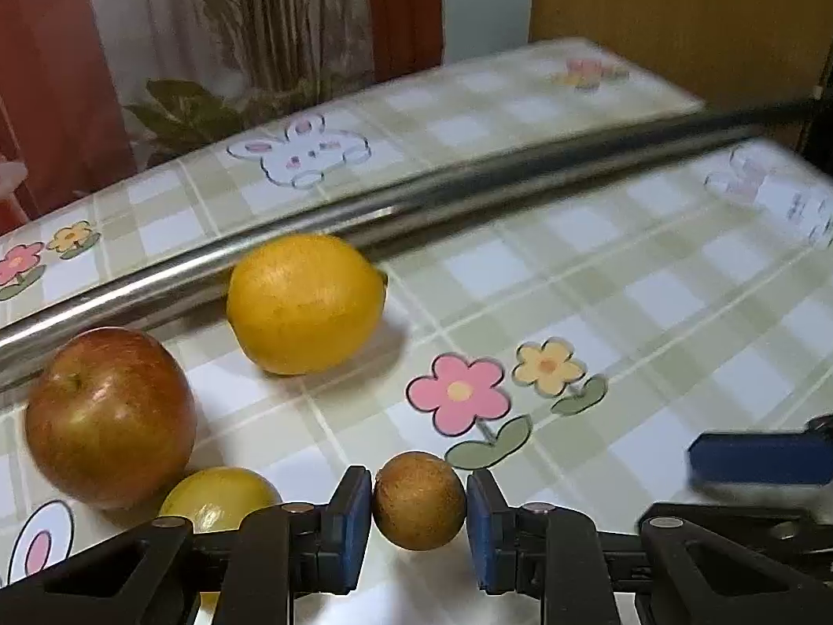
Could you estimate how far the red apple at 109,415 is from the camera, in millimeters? 171 mm.
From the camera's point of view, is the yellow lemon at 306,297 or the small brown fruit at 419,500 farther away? The yellow lemon.
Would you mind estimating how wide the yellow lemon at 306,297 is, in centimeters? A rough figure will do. 6 cm.
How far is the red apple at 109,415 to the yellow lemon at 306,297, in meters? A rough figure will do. 0.08 m.
